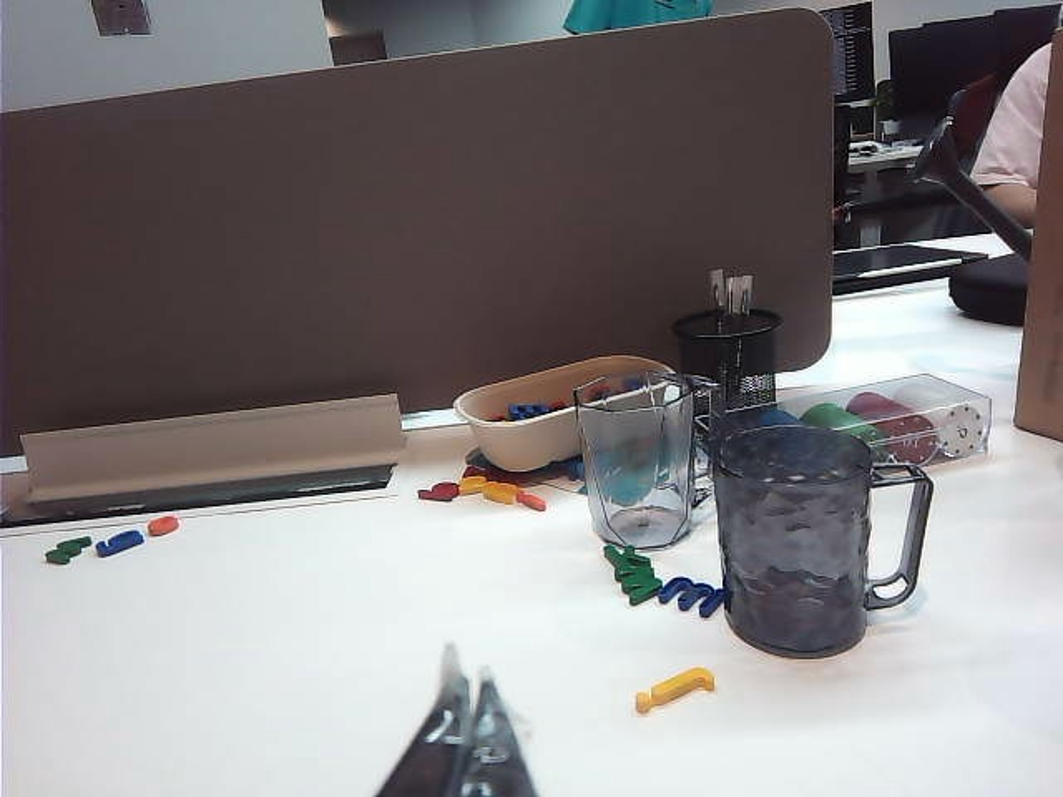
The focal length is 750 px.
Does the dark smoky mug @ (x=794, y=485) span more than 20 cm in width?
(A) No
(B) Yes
(A)
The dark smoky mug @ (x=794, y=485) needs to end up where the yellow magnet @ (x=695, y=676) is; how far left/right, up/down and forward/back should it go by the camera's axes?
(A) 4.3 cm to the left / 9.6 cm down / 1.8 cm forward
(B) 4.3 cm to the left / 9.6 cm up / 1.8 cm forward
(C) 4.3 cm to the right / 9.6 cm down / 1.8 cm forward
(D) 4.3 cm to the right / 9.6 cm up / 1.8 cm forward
(A)
